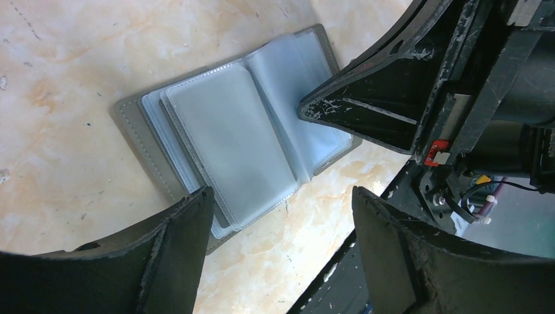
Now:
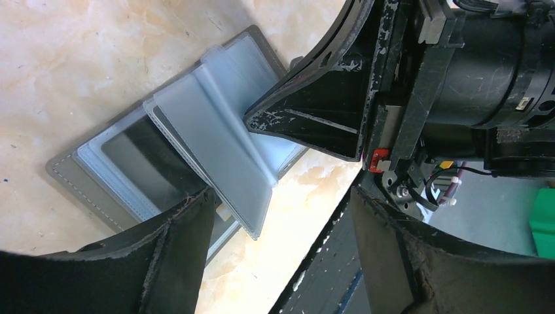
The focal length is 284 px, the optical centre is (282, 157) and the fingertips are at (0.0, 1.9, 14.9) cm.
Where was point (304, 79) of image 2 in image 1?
[370, 67]
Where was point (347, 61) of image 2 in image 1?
[418, 49]
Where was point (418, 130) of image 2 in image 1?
[485, 121]
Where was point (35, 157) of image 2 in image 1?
[112, 105]
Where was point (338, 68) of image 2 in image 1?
[409, 56]
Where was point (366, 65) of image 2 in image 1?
[438, 54]
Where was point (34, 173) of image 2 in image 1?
[111, 120]
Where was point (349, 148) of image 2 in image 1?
[403, 141]
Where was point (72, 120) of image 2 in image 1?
[150, 79]
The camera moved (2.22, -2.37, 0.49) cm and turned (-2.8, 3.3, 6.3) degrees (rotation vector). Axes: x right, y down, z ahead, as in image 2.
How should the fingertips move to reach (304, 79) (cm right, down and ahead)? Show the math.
Match in image 1: (370, 67)
Lens distortion: small
Without the rotation = (370, 67) rotated by (2.8, -3.3, -6.3) degrees = (343, 45)
Shift in x = 343 - 304 = 39 px
Pixels from centre = 343 - 282 = 61 px
Depth = (focal length * move right - pixels from centre * move ahead) / shift = (284 * 2.22 - 61 * 0.49) / 39 = (630.48 - 29.89) / 39 = 600.59 / 39 = 15.4 cm
Right of the camera = (x - centre x) * depth / focal length = (304 - 282) * 15.4 / 284 = 1.2 cm
Down from the camera = (y - centre y) * depth / focal length = (79 - 157) * 15.4 / 284 = -4.2 cm
Offset = (right, down, depth) - fingertips = (1.2, -4.2, 15.4) - (0.0, 1.9, 14.9) = (1.2, -6.1, 0.5) cm
Would closing now pinch that exact spot? no
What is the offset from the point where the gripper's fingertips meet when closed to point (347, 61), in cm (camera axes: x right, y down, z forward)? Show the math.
Match in image 1: (418, 49)
Lens distortion: small
Without the rotation = (418, 49) rotated by (2.8, -3.3, -6.3) degrees = (388, 22)
Shift in x = 388 - 347 = 41 px
Pixels from centre = 388 - 282 = 106 px
Depth = (focal length * move right - pixels from centre * move ahead) / shift = (284 * 2.22 - 106 * 0.49) / 41 = (630.48 - 51.94) / 41 = 578.54 / 41 = 14.1 cm
Right of the camera = (x - centre x) * depth / focal length = (347 - 282) * 14.1 / 284 = 3.2 cm
Down from the camera = (y - centre y) * depth / focal length = (61 - 157) * 14.1 / 284 = -4.8 cm
Offset = (right, down, depth) - fingertips = (3.2, -4.8, 14.1) - (0.0, 1.9, 14.9) = (3.2, -6.7, -0.8) cm
Would closing now pinch that exact spot? no
